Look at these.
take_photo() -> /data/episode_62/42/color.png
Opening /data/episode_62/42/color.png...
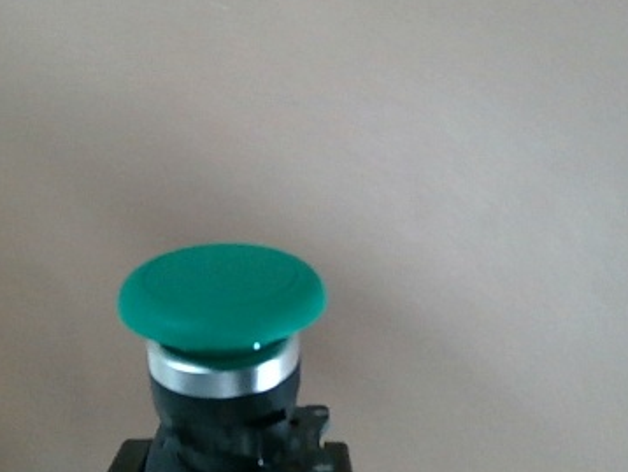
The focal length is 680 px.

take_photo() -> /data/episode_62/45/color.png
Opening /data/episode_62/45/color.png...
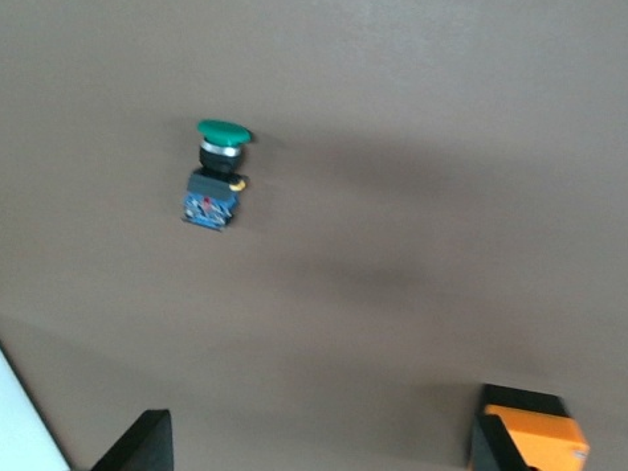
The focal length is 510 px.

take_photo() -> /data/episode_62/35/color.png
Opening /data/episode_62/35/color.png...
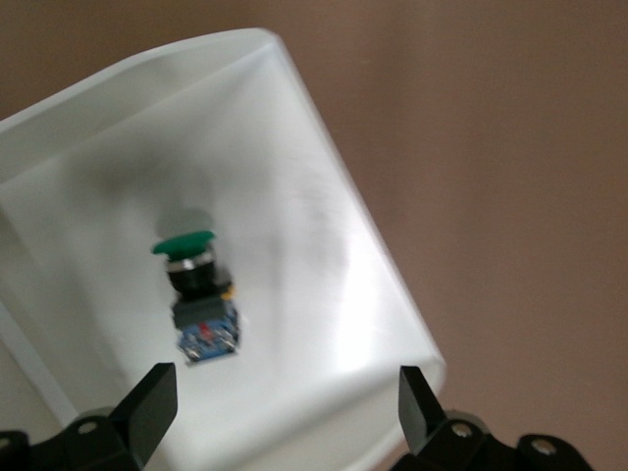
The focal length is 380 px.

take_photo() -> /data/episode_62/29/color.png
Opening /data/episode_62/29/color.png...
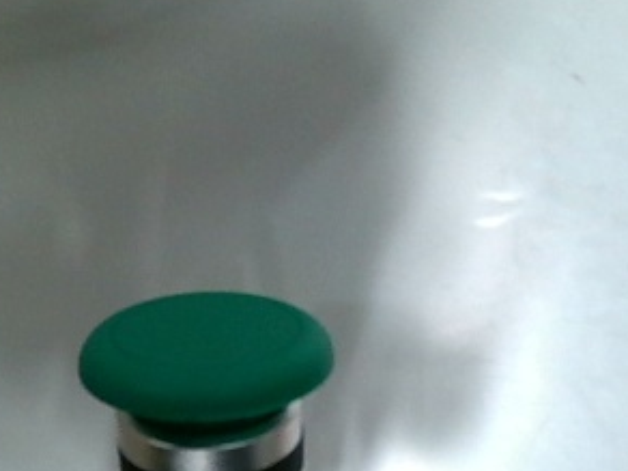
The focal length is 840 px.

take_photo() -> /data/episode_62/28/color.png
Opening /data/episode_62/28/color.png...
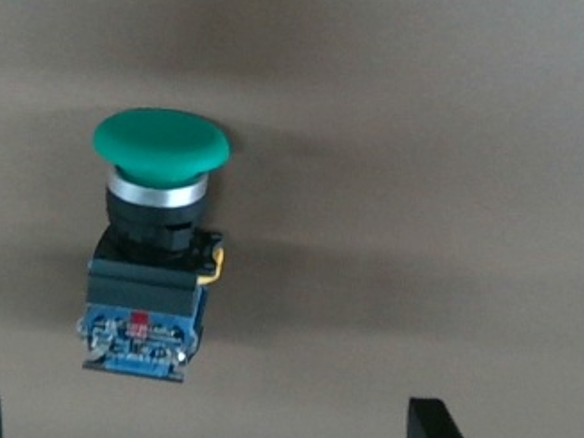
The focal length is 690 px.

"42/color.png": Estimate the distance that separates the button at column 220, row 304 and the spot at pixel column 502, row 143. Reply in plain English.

About 11.1 inches, straight-line.

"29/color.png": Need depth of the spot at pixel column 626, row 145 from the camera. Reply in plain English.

Its depth is about 8.7 inches.

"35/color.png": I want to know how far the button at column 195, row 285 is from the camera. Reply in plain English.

Roughly 10.1 inches from the viewpoint.

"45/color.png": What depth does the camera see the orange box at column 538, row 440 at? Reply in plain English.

I'd estimate 14.8 inches.

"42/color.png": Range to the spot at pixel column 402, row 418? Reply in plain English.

The camera is 15.4 inches from the spot at pixel column 402, row 418.

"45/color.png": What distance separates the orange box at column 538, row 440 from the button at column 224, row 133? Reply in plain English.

Looks like 13.0 inches.

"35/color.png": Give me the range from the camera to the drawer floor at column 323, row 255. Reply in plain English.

Looks like 11.2 inches.

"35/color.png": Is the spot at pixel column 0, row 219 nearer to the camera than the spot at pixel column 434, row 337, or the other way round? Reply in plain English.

the spot at pixel column 0, row 219

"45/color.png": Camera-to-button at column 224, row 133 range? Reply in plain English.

I'd estimate 14.9 inches.

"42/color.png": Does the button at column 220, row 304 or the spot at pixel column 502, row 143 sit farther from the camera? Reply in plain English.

I think the spot at pixel column 502, row 143.

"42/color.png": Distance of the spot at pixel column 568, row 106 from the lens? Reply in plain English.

14.7 inches from the camera.

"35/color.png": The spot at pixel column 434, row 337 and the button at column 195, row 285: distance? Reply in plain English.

Roughly 8.7 inches.

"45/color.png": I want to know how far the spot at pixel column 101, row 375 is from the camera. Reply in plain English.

Close to 19.5 inches.

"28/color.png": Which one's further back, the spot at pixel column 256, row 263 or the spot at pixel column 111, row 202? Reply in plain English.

That's the spot at pixel column 256, row 263.

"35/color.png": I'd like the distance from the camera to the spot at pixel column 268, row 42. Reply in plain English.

The depth is 10.8 inches.

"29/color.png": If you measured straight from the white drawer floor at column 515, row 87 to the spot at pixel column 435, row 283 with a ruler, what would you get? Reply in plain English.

It's about 2.1 inches.

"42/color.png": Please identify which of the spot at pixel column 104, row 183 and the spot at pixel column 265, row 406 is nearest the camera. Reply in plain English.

The spot at pixel column 265, row 406, it seems.

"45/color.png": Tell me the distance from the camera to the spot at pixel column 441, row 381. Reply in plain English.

Close to 17.4 inches.

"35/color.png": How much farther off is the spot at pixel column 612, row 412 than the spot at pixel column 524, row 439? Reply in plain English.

Depth difference is 10.4 inches.

